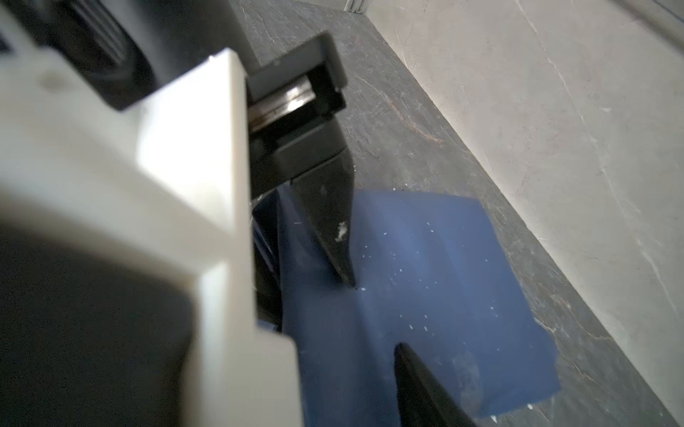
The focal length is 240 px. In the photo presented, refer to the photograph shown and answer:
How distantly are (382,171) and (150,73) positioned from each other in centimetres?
27.0

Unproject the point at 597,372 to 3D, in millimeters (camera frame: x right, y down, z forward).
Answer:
(321, 177, 287)

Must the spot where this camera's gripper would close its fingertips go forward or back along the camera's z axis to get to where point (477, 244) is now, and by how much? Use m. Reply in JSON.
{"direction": "forward", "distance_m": 0.103}

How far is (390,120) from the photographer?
1.203 feet

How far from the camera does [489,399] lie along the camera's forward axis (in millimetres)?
134

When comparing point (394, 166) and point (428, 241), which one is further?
point (394, 166)

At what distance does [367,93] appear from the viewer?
1.242 ft

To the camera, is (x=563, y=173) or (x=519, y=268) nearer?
(x=519, y=268)

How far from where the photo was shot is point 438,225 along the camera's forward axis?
0.185 meters

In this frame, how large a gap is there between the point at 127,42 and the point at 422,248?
0.544ft

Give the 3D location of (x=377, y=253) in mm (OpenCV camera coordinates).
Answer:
(29, 22, 146)

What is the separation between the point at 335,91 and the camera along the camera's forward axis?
0.065 meters

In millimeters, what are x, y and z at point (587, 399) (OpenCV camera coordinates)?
(281, 188, 261)

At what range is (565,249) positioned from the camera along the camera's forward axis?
1.223ft

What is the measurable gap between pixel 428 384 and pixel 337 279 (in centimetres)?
6.4

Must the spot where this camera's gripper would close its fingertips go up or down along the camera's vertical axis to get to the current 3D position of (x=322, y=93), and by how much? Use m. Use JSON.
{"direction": "up", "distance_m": 0.082}

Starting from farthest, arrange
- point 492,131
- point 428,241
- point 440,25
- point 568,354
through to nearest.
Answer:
point 440,25
point 492,131
point 568,354
point 428,241

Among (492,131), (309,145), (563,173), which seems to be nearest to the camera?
(309,145)

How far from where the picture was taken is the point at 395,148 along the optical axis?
0.339 meters

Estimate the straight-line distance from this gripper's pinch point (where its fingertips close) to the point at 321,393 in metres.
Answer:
0.023

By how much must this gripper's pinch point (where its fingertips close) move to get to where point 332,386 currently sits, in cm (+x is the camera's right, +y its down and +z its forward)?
(0.1, 2.0, 0.9)

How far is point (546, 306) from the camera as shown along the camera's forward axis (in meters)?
0.305

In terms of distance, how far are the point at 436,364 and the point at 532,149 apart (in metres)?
0.408

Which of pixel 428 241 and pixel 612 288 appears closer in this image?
pixel 428 241

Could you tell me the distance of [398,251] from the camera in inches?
6.06

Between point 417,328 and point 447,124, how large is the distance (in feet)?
1.317

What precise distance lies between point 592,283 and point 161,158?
0.535 meters
